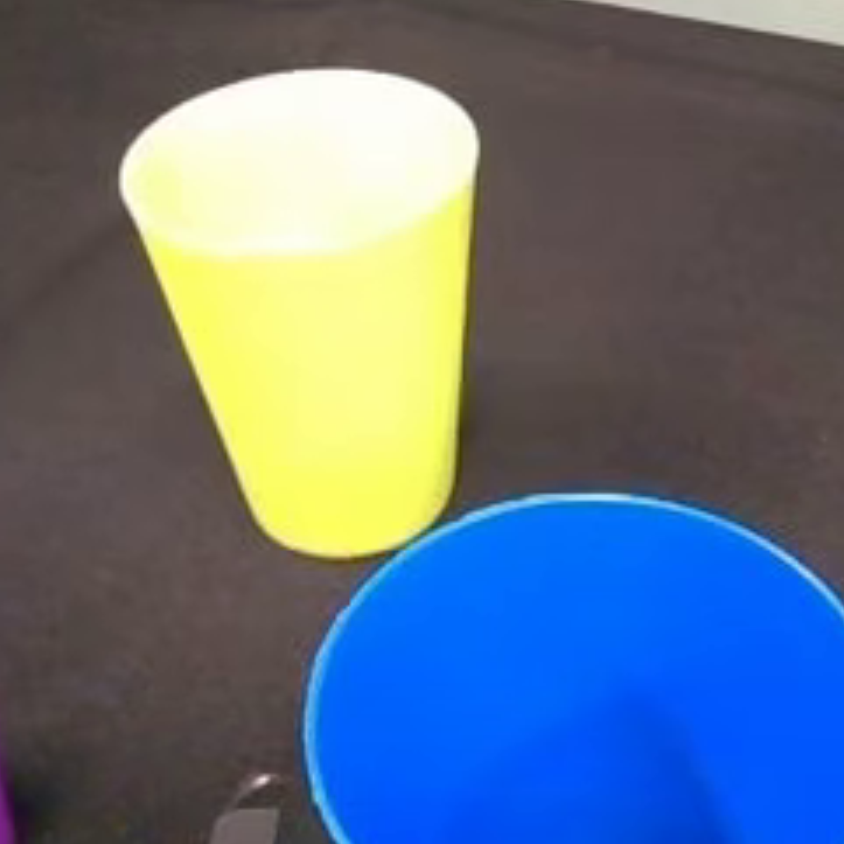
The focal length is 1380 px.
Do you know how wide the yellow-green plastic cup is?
roughly 5 centimeters
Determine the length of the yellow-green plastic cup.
roughly 10 centimeters
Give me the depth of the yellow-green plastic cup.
roughly 23 centimeters
